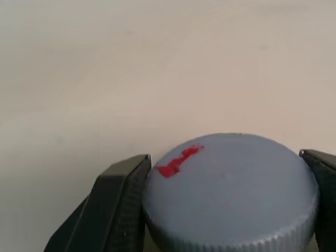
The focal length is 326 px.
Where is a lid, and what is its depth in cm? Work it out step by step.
Pixel: (229, 195)
Endpoints: (143, 203), (318, 203)
Span in the image = 318 - 143 = 175 px
Actual span ≈ 4.4 cm
Depth = focal length * actual span / span in the image = 326 * 4.4 / 175 = 8.2 cm
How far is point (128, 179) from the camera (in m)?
0.077
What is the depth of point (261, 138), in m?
0.098
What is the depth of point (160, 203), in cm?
8.1
